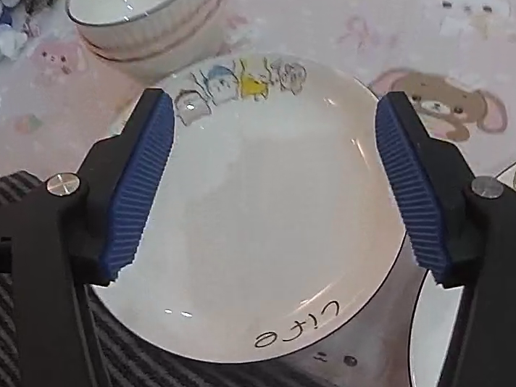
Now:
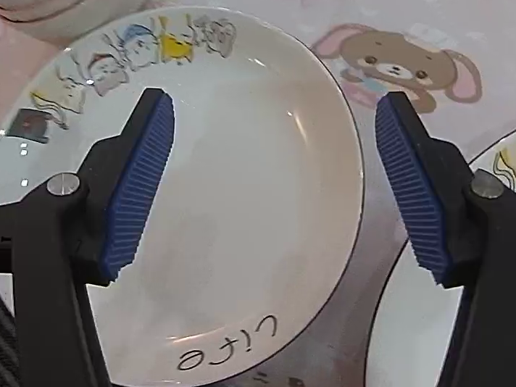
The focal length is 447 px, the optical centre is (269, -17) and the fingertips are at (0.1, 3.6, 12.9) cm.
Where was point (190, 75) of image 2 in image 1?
[265, 109]
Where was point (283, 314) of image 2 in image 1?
[343, 301]
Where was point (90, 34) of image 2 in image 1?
[177, 73]
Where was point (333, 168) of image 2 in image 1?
[386, 185]
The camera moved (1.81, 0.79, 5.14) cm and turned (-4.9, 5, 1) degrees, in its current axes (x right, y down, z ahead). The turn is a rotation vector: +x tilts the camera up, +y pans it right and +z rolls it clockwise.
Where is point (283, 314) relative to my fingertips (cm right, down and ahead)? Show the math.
Match in image 1: (343, 301)
Lens distortion: large, but it mostly cancels out here
Corrected for the turn = (343, 301) rotated by (4.9, -5, -1) degrees = (305, 243)
Disparity in y = 243 − 314 = -71 px
Pixels from centre = 243 − (-17) = 260 px
Depth = (focal length × move down − pixels from centre × move ahead) ÷ disparity = (447 × 0.79 − 260 × 5.14) ÷ (-71) = (353.13 − 1336.4) ÷ (-71) = -983.27 ÷ (-71) = 13.8 cm
Right of the camera ≈ 0.6 cm
Down from the camera ≈ 12.8 cm
From the fingertips = (right, down, depth) − fingertips = (0.6, 12.8, 13.8) − (0.1, 3.6, 12.9) = (0.5, 9.2, 0.9) cm
Between the fingers? no
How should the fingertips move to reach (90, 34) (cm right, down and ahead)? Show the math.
Match in image 1: (177, 73)
Lens distortion: too large to triangulate
Depth ≈ 25.2 cm
Right of the camera ≈ -10.8 cm
Down from the camera ≈ 3.1 cm
From the fingertips = (right, down, depth) − fingertips = (-10.8, 3.1, 25.2) − (0.1, 3.6, 12.9) = (-10.9, -0.5, 12.3) cm
Between the fingers? no
